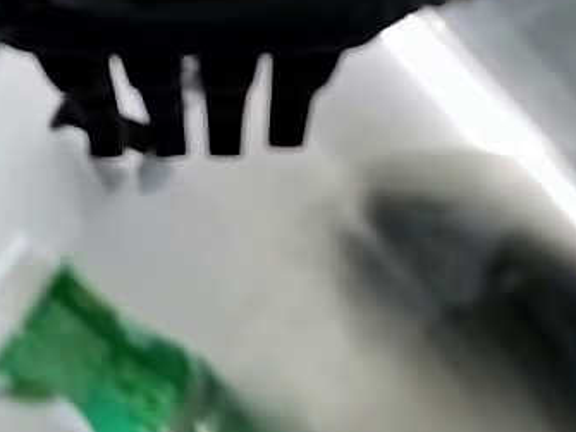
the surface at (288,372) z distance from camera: 7.2 inches.
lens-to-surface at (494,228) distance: 6.5 inches.
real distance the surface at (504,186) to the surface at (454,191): 0.6 inches.
